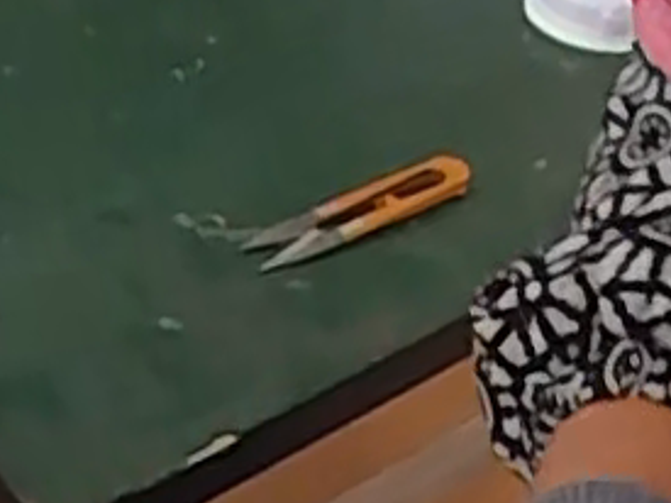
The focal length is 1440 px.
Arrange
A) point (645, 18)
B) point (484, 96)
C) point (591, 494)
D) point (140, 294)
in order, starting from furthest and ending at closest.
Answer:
point (484, 96) → point (140, 294) → point (645, 18) → point (591, 494)

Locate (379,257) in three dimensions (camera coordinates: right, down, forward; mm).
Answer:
(18, 2, 574)

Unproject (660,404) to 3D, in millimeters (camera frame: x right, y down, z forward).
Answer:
(67, 32, 295)

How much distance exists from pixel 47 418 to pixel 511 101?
14.23 inches

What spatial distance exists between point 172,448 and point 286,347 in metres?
0.065

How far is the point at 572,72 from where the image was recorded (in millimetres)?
718

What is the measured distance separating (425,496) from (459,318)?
701mm

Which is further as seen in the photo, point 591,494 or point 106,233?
point 106,233

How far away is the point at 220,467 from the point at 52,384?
0.212ft

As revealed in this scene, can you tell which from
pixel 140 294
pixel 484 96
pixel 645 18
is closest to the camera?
pixel 645 18

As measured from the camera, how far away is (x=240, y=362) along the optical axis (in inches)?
20.34

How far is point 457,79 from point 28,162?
0.844 feet

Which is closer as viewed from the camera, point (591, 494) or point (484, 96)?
point (591, 494)

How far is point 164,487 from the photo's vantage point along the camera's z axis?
0.473 m

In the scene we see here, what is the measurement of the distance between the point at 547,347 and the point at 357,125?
1.377 feet

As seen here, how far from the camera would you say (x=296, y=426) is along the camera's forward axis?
508mm

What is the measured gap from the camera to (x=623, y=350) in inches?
12.01

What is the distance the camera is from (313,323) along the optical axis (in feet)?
1.765

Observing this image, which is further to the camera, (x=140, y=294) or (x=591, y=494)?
(x=140, y=294)

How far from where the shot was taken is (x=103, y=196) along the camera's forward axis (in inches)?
23.57

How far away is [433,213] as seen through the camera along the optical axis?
60.0 centimetres

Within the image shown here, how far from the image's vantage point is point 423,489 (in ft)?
3.981

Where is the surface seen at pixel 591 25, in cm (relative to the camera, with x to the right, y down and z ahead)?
(13.4, -11.8, 74.1)
